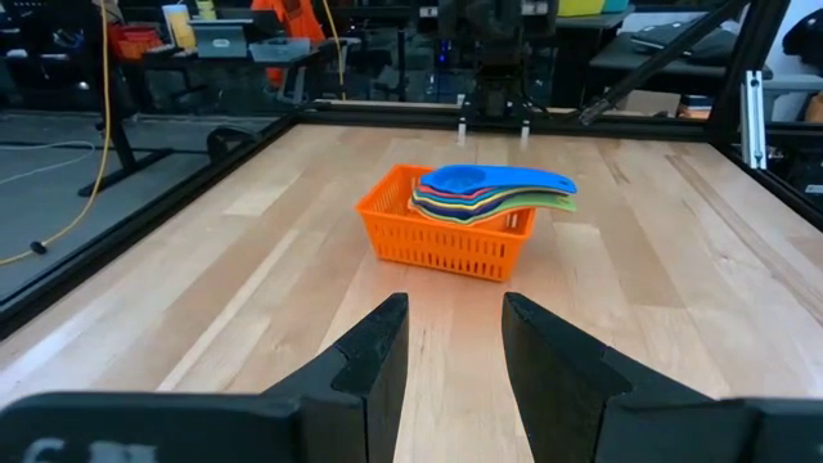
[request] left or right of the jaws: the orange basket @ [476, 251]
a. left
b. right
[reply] b
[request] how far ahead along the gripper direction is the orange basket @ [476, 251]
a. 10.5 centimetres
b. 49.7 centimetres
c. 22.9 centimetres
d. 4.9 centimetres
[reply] c
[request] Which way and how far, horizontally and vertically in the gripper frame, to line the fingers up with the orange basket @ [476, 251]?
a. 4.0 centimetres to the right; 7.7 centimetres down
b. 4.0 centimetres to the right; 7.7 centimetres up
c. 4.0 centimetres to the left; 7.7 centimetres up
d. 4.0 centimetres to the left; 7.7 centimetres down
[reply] a
